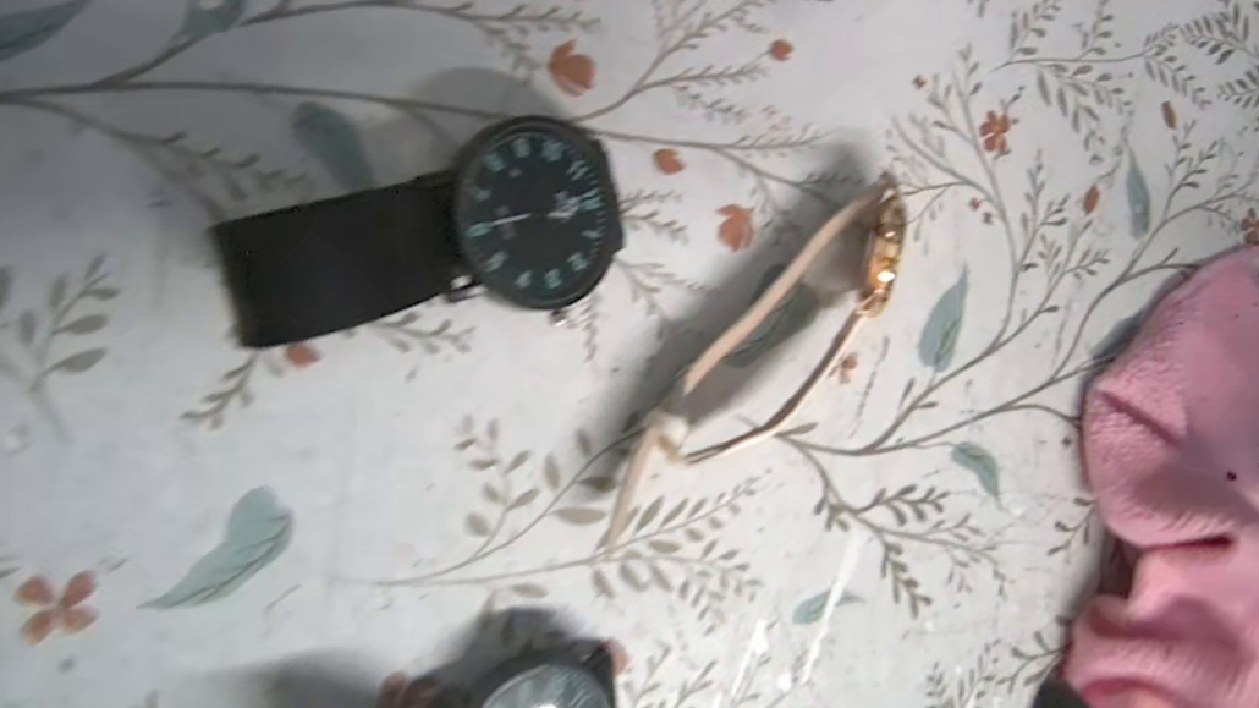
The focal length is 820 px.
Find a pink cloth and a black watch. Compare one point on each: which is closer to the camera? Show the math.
Pink cloth: pixel (1199, 663), depth ≈ 26.8 cm
Black watch: pixel (506, 224), depth ≈ 17.7 cm
Depths: 17.7 < 26.8
Closer to the camera: black watch
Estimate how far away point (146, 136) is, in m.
0.158
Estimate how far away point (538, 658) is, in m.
0.190
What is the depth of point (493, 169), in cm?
17.6
